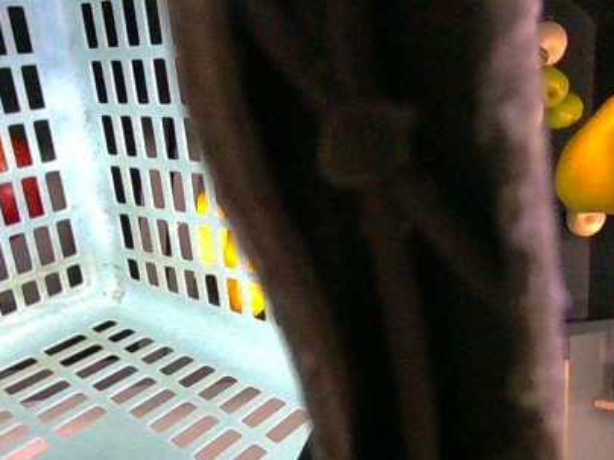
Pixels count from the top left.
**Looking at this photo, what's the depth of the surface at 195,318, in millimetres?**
326 millimetres

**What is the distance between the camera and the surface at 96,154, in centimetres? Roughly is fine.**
33 centimetres

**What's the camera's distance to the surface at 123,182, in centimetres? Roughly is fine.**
33 centimetres

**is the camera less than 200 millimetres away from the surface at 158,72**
no

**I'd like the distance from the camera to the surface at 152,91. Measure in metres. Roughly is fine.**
0.30 metres

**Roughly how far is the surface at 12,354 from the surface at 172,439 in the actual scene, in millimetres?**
111 millimetres

